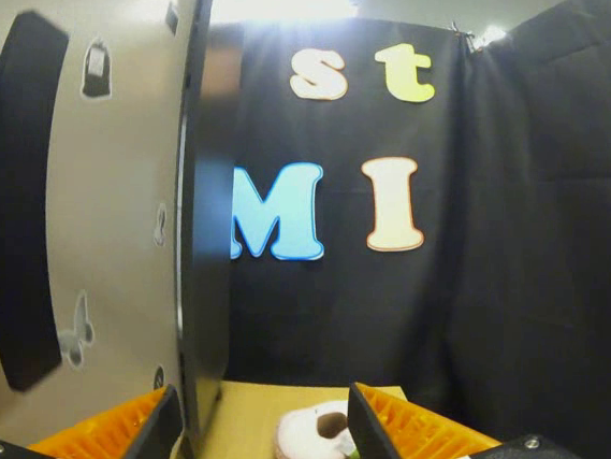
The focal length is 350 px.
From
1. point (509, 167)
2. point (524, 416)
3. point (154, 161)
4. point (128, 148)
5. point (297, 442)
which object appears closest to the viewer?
point (128, 148)

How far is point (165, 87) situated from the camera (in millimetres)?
299

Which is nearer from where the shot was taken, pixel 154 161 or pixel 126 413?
pixel 126 413

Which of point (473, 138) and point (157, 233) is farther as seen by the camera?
point (473, 138)

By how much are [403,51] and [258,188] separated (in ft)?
2.470

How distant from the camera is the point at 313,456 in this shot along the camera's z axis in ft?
1.405

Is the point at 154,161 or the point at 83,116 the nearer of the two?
the point at 83,116

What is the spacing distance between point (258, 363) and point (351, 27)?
126.9cm

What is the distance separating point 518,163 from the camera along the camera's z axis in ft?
2.494

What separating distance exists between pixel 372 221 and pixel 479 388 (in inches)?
22.77

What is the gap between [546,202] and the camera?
667 millimetres

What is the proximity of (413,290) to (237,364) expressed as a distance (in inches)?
20.34

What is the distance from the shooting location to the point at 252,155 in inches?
36.04

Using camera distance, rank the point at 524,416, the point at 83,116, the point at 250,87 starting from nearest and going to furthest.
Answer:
1. the point at 83,116
2. the point at 524,416
3. the point at 250,87

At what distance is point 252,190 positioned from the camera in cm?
89.5

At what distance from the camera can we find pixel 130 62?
0.212 metres

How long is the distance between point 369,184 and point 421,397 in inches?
27.70

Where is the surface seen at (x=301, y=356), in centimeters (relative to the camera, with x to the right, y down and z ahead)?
(-0.4, 37.5, 84.4)

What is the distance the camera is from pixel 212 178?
46.9 cm

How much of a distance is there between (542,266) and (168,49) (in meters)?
0.829

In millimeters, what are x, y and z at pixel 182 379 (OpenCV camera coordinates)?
(-158, 226, 392)

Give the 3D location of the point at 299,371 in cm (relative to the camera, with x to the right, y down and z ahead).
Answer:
(-0.8, 42.4, 83.9)

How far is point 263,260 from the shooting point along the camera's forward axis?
87.4 cm
